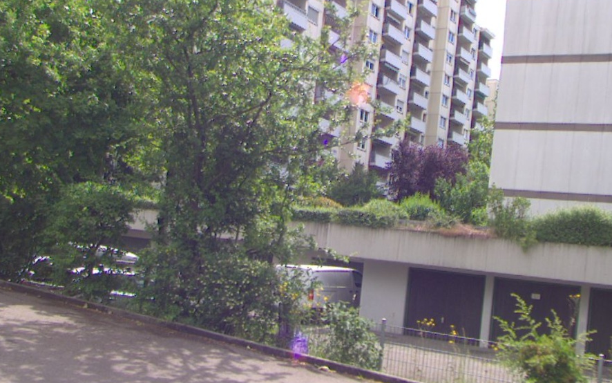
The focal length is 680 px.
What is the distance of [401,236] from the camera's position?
70.5 ft

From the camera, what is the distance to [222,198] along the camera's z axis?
993 cm

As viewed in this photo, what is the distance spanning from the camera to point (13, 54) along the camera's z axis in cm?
993

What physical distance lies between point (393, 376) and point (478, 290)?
26.1 ft

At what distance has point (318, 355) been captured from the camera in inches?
309

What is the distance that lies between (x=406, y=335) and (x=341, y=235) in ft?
12.3

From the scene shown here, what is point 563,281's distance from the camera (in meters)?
19.7

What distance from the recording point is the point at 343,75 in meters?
7.23

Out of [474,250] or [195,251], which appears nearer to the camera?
[195,251]

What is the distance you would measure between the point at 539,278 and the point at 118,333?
1483cm

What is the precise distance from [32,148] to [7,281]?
7.85ft

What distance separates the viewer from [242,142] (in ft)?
29.2

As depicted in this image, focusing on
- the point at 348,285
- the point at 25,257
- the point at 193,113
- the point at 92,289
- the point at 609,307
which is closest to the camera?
the point at 193,113

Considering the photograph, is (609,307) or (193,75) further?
(609,307)

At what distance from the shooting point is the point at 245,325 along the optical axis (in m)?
8.34

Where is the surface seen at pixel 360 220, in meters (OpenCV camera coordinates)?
(1.77, 0.93, 22.28)

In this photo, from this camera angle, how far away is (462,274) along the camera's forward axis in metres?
21.5

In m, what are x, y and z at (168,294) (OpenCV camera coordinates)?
(-1.95, 1.40, 9.56)

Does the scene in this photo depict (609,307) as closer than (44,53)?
No

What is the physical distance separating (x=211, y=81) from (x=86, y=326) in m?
3.35

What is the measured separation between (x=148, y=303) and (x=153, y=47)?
3.30 m

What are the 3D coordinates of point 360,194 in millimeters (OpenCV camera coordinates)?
(4291, 283, 54628)

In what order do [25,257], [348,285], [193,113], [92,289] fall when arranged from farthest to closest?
1. [348,285]
2. [25,257]
3. [92,289]
4. [193,113]
